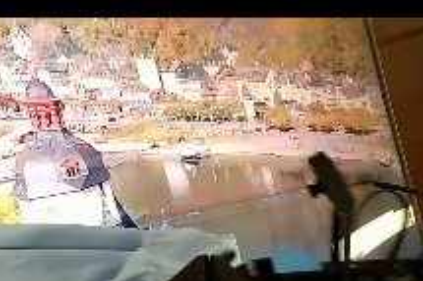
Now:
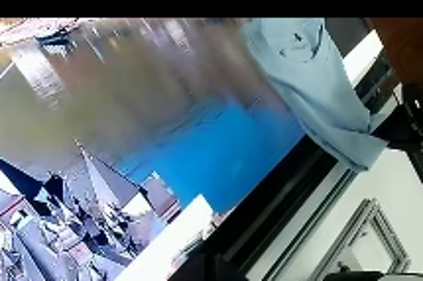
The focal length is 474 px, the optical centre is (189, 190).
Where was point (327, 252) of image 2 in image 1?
out of view
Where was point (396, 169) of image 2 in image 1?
out of view
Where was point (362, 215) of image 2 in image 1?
out of view
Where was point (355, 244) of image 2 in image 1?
out of view
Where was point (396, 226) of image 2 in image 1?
out of view
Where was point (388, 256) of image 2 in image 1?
out of view
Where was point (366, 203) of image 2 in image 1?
out of view
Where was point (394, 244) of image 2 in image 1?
out of view
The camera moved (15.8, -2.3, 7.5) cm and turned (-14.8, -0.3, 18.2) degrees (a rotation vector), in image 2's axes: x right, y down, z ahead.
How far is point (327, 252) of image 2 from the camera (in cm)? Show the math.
Same point in image 1: out of view, so can't triangulate
Estimated depth ~ 72.0 cm
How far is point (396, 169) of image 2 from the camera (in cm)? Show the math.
Same point in image 1: out of view, so can't triangulate
Estimated depth ~ 89.2 cm
